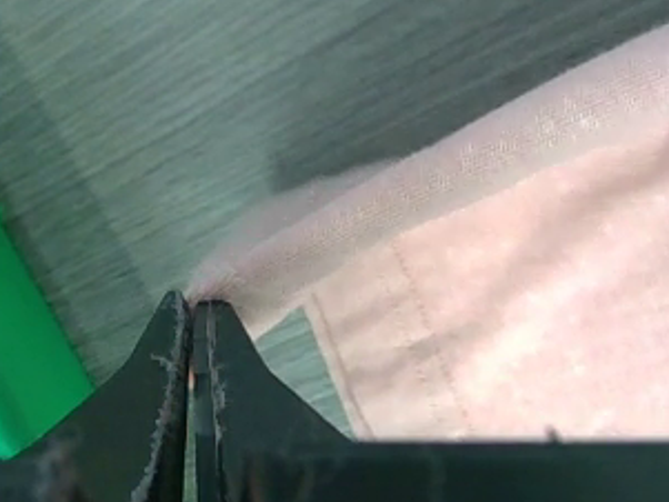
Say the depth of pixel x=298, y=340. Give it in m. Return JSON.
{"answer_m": 0.248}

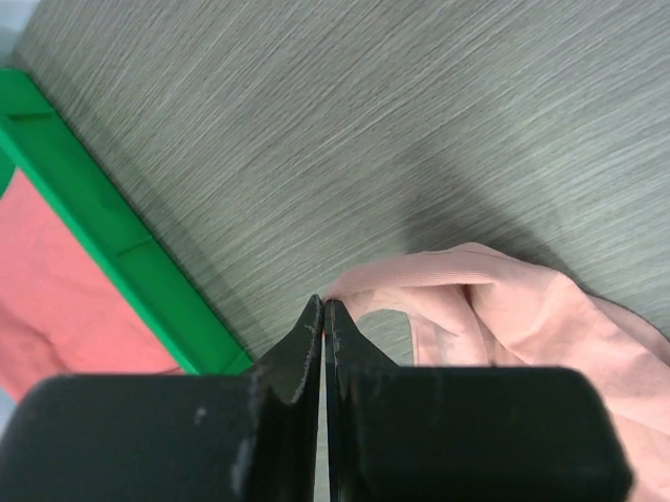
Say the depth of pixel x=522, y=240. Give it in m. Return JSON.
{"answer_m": 0.243}

